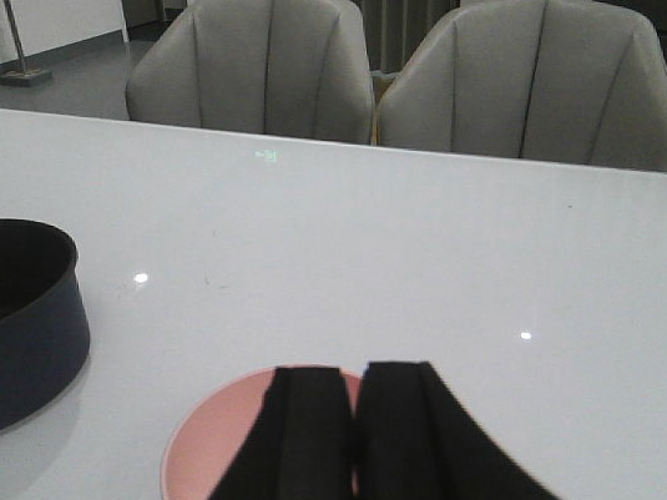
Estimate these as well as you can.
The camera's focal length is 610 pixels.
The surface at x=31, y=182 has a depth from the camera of 78.4 centimeters.
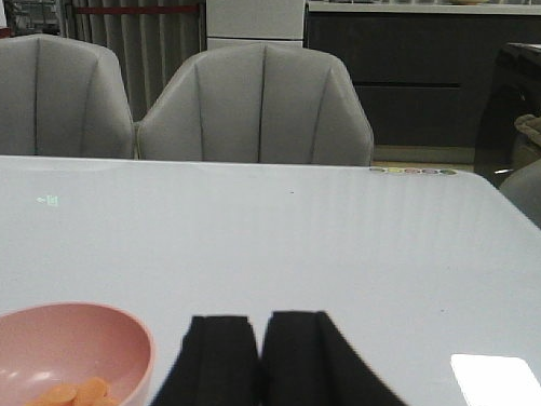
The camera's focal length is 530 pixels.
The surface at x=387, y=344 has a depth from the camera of 44.1 centimeters.
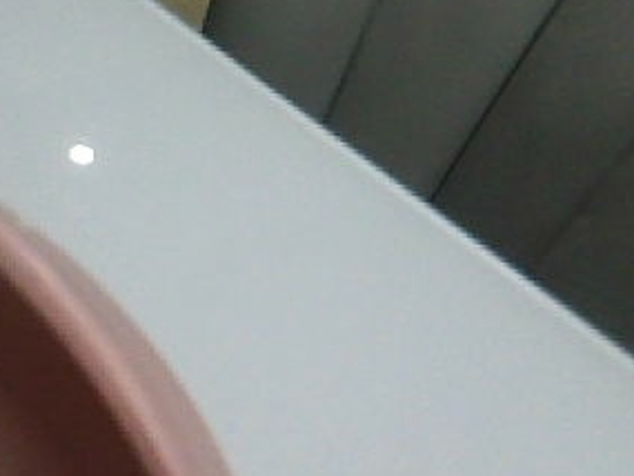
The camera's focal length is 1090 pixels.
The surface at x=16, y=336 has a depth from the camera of 12.6 centimeters.
